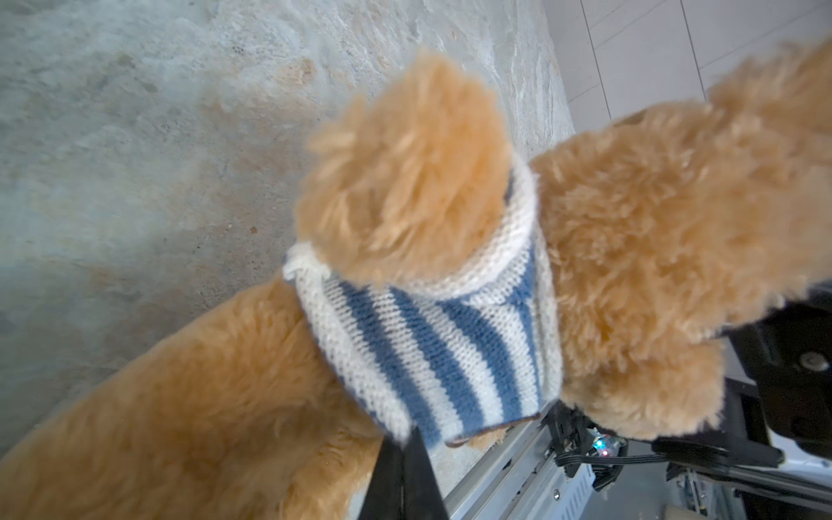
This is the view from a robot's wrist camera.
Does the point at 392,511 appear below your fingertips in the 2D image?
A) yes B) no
A

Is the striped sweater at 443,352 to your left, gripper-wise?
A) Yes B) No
B

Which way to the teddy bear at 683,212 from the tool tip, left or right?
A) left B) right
B

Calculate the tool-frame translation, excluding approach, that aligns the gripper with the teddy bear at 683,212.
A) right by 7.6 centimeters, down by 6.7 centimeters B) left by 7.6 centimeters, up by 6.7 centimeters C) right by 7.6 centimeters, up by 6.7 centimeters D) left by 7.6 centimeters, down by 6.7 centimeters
C

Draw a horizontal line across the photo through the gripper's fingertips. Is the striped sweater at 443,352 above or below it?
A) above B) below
A

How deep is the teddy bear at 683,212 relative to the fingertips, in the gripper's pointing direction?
1.4 centimeters

